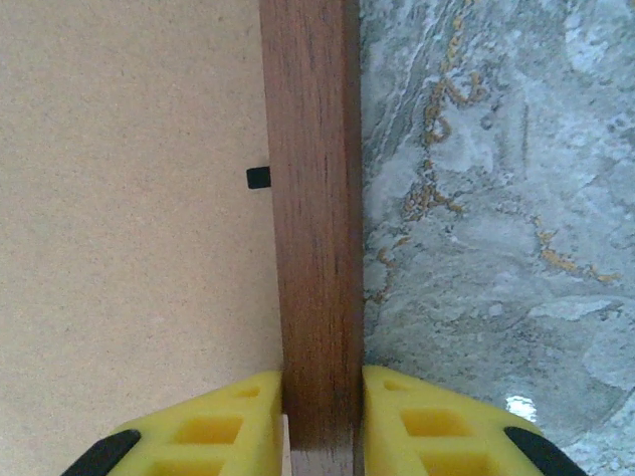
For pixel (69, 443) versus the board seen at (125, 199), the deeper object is pixel (69, 443).
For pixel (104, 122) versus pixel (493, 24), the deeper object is pixel (104, 122).
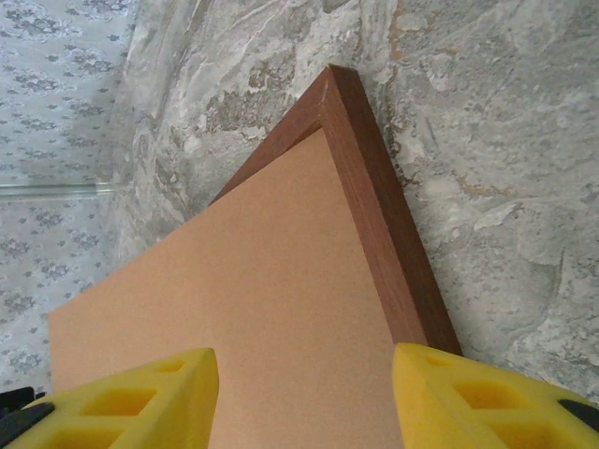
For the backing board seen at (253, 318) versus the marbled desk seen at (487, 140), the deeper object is the backing board.
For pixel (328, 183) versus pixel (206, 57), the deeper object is pixel (206, 57).
